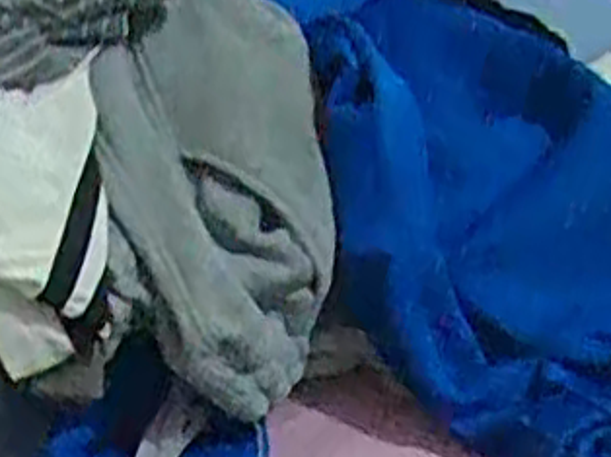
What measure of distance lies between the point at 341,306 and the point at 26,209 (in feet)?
0.728

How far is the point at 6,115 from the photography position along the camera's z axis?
660 mm

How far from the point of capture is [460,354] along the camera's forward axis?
665 millimetres

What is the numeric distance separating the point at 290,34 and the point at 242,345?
186 mm

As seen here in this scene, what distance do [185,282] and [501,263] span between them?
180 mm

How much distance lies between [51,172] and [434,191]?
0.222 metres

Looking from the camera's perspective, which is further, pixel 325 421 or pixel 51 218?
pixel 325 421

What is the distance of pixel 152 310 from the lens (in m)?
0.640

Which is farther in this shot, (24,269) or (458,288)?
(458,288)

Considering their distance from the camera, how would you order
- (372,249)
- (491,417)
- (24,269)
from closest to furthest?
(24,269) → (491,417) → (372,249)

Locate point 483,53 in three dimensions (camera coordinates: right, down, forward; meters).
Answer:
(0.101, -0.099, 0.673)

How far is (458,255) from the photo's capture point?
0.694 metres

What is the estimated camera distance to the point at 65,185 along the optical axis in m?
0.633

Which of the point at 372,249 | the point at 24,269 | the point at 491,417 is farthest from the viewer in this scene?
the point at 372,249

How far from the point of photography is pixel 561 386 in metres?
0.638

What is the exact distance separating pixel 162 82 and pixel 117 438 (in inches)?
8.30

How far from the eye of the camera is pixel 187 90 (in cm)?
68.9

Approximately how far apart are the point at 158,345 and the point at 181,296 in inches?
1.25

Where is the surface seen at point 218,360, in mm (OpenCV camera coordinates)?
(-49, 75, 654)

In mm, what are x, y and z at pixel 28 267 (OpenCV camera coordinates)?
(-142, 20, 594)

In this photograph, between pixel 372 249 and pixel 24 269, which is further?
pixel 372 249

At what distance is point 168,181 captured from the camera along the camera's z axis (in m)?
0.663

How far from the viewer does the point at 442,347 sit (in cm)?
66.8
